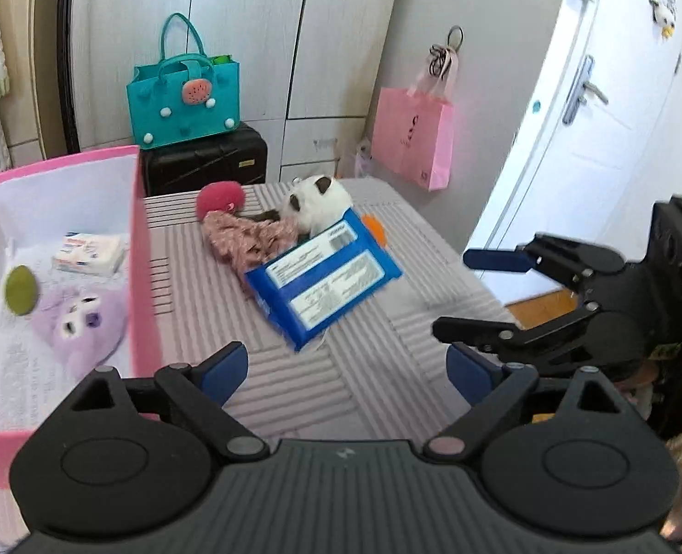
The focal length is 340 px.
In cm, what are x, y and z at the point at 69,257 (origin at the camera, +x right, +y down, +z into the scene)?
(-28.3, -1.8, 27.5)

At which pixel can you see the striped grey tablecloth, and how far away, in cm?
[369, 379], 28.7 cm

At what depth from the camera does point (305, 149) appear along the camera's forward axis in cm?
123.4

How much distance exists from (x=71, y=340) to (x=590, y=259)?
401mm

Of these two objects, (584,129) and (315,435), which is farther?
(584,129)

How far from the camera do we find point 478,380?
11.2 cm

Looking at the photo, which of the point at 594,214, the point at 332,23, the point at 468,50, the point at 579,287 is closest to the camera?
the point at 579,287

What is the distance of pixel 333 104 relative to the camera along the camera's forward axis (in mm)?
1151

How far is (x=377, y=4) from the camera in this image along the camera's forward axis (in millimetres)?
916

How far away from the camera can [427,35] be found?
0.891 metres

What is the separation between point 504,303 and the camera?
133.9 centimetres

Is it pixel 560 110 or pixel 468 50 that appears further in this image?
pixel 468 50

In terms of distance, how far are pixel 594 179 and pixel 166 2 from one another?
1.519 meters

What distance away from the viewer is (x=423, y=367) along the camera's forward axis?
0.306 meters

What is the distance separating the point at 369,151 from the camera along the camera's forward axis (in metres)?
1.231

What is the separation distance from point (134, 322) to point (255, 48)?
101.7cm

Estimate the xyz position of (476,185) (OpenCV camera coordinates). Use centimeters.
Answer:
(38.0, -25.3, 88.6)

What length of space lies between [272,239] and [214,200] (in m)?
0.102

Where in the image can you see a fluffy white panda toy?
(317, 202)
